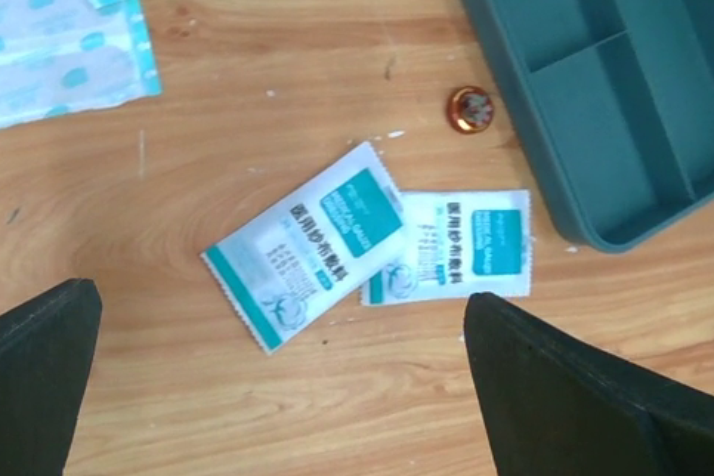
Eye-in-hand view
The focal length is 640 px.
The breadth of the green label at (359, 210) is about 3.1 centimeters.
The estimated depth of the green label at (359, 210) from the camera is 32.3 centimeters.
